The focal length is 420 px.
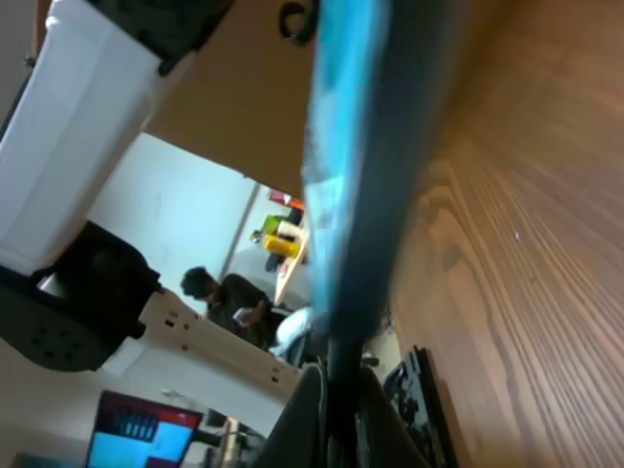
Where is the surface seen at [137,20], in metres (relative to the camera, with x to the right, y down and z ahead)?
(-0.084, -0.103, 0.208)

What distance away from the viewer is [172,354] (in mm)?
341

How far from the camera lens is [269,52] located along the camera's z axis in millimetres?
749

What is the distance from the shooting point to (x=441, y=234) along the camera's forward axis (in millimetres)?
629

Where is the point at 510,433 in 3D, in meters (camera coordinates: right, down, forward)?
(0.183, 0.184, 0.374)

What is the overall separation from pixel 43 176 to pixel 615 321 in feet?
1.35

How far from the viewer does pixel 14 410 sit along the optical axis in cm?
266.0

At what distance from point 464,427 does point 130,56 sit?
17.52 inches

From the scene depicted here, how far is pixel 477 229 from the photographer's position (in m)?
0.54

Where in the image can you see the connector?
[343, 371]

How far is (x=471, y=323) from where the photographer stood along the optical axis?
485mm

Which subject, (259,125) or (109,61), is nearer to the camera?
(109,61)

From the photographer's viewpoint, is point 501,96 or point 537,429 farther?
point 501,96

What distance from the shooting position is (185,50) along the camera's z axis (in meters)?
0.22

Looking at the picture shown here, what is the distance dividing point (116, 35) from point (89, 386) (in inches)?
118.26

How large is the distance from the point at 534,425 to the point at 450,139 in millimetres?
496

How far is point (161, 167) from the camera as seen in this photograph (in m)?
2.48

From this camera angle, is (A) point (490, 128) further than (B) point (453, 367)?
Yes
